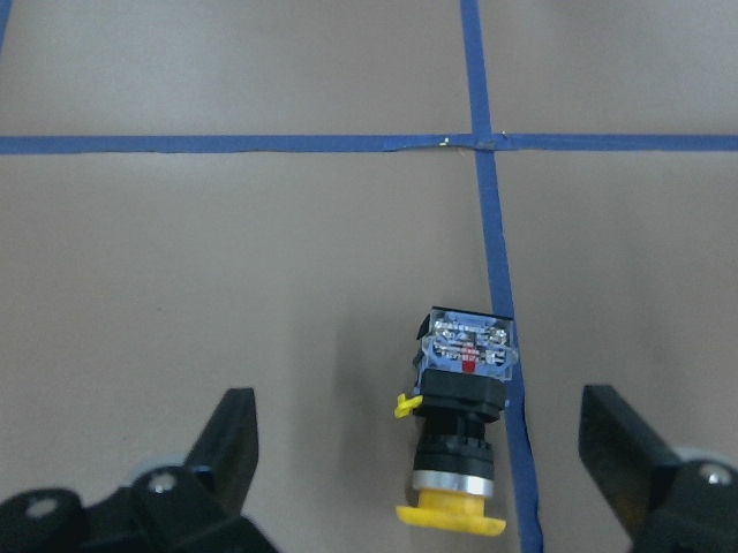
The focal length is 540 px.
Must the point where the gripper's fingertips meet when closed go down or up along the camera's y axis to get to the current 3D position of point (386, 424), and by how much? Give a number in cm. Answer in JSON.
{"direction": "down", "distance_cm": 2.3}

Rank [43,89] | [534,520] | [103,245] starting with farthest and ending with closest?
1. [43,89]
2. [103,245]
3. [534,520]

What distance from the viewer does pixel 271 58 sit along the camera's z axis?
277mm

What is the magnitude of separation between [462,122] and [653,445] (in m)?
0.196

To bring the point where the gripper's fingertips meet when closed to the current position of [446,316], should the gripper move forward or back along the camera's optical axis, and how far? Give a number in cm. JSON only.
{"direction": "forward", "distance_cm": 4.9}

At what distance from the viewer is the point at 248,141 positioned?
259 mm

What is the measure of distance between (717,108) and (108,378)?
32.7 centimetres

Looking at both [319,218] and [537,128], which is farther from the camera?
[537,128]

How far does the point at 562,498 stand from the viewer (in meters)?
0.215

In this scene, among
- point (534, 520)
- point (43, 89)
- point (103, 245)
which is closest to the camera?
point (534, 520)

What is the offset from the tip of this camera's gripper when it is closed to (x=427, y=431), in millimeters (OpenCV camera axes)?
(7, 19, 41)

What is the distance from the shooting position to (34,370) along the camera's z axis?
0.710 ft

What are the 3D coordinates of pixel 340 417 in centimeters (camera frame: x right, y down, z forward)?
(-1.5, 5.8, 22.0)

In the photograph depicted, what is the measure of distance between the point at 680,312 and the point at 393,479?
15.1cm

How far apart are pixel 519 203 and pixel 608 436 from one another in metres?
0.152

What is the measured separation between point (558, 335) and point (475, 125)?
113mm

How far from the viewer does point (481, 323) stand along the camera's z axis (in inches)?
8.18

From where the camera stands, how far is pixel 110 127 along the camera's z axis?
0.256 m

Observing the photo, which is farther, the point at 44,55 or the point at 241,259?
the point at 44,55

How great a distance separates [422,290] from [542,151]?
0.322 ft

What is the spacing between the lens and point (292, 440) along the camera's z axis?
8.47 inches

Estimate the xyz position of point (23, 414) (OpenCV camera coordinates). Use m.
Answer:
(-0.139, 0.055, 0.210)

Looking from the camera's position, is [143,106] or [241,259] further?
[143,106]

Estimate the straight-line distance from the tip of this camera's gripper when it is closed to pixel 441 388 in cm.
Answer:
3.8

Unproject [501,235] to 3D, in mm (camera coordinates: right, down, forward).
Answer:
(58, -18, 253)

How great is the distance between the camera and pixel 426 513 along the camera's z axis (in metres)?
0.183

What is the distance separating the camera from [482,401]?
7.69 inches
